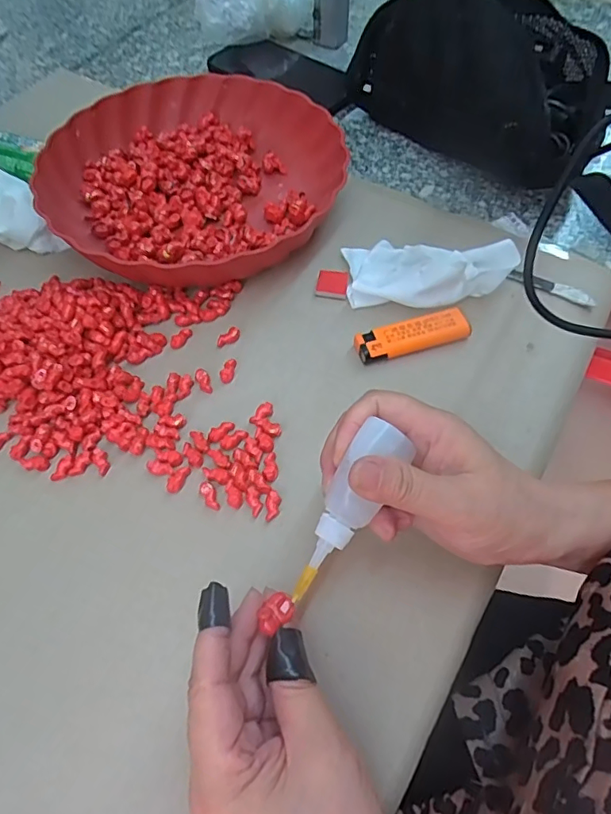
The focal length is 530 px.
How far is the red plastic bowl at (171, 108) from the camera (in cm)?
45.9
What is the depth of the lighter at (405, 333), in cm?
37.9
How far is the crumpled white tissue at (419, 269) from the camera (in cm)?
39.9
